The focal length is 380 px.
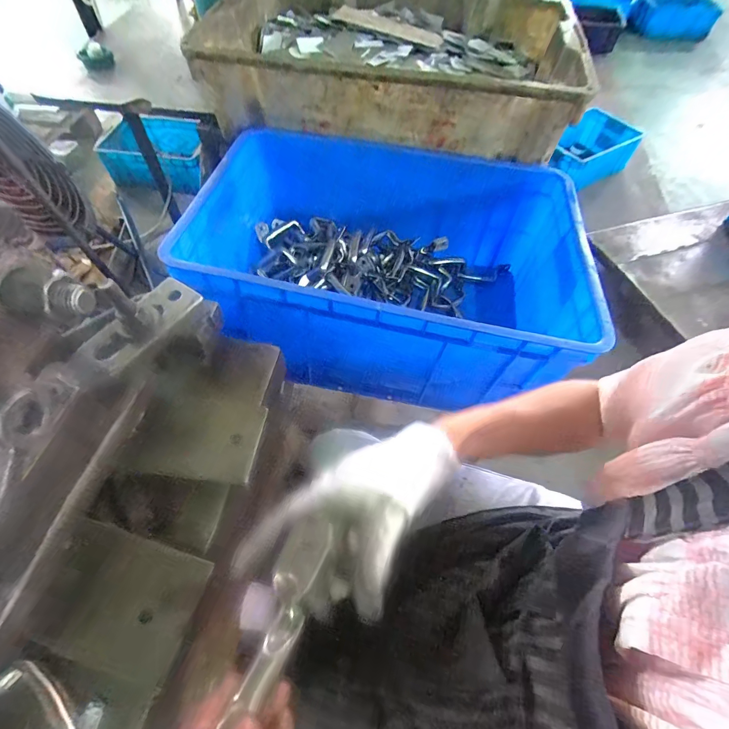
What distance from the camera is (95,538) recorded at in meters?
0.302

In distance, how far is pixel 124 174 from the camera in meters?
1.780

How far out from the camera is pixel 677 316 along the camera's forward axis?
1.254 meters

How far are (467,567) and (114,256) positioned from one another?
1335mm

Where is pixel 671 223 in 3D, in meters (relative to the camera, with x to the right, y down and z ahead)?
(1.164, -0.535, 1.438)

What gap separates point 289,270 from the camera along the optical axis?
630 millimetres

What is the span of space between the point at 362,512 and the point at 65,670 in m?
0.246

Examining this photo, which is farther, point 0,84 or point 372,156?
point 0,84

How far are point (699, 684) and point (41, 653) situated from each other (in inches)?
15.77

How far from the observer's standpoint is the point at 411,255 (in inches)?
28.32

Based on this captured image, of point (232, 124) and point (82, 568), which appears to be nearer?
point (82, 568)

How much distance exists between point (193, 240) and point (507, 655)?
54.2 cm

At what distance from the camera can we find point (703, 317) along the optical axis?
1234mm

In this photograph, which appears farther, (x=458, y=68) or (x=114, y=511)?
(x=458, y=68)

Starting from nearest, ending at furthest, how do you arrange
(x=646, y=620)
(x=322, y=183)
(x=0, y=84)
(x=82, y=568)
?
1. (x=646, y=620)
2. (x=82, y=568)
3. (x=322, y=183)
4. (x=0, y=84)

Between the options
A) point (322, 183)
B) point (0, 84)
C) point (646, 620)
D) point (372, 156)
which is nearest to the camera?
point (646, 620)

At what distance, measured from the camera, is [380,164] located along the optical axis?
0.626 meters

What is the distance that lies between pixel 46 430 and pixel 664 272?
168.1 centimetres

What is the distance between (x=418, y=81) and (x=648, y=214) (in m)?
1.880

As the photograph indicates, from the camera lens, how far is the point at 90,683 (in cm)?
26.0

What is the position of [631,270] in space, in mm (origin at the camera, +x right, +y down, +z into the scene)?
(929, -327, 1317)

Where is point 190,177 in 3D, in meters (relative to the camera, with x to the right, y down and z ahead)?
(-0.773, -0.827, 1.679)

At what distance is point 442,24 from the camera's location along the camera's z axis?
0.752 metres
